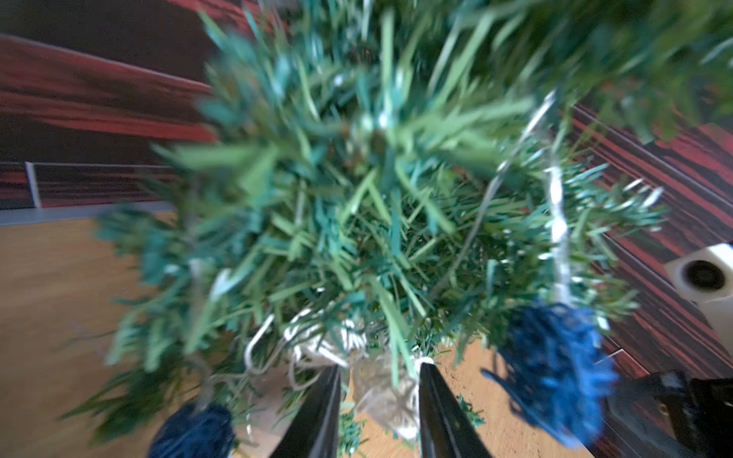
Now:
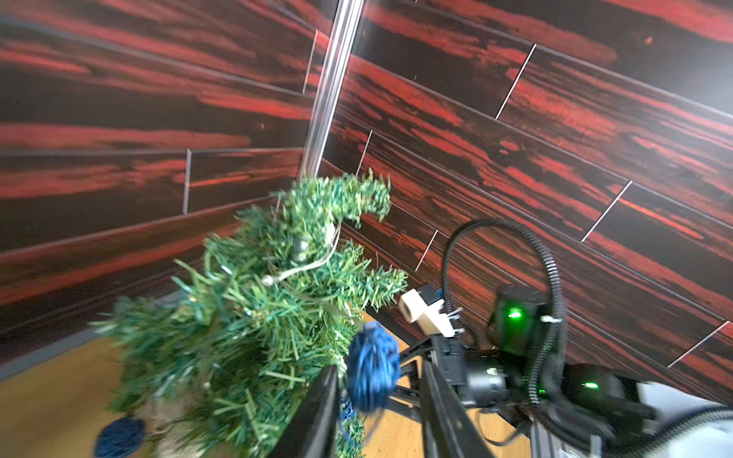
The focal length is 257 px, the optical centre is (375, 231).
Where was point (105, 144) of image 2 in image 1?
out of view
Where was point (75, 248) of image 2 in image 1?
[168, 88]
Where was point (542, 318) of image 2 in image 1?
moved
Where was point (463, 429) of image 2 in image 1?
on the gripper
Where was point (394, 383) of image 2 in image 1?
moved
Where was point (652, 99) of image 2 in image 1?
out of view
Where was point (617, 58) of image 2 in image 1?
out of view
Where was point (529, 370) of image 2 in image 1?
out of view
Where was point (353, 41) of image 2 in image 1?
out of view
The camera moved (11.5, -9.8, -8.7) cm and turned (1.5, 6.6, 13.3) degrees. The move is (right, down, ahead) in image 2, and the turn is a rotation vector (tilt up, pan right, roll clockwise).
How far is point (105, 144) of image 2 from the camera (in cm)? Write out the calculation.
Same point in image 1: out of view, so can't triangulate
Estimated depth: about 30.6 cm
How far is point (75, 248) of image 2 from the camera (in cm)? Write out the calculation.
Same point in image 1: (168, 88)
Lens distortion: small, but non-square pixels can throw off triangulation
Estimated depth: about 33.3 cm
